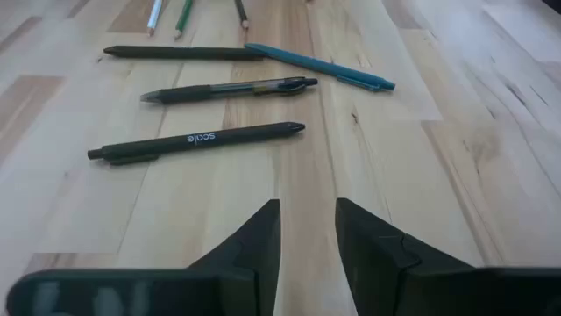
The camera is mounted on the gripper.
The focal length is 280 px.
Prompt: From which side of the photo should a sideways-moving cover start so that the black pen located at (127, 153) stays visible longer than the blue pen located at (349, 75), left or right?
Response: right

Prompt: Gust hitting the black pen located at (127, 153) on its outward-facing side: would it move left or right in the photo?
Response: right

Prompt: If pixels are streamed from the bottom row upward, does the black pen located at (127, 153) arrive before the blue pen located at (349, 75)?
Response: yes

Prompt: Ranking the objects by how close they appear to the image's bottom edge, closest first, does the blue pen located at (349, 75) rank above the black pen located at (127, 153)?
Response: no

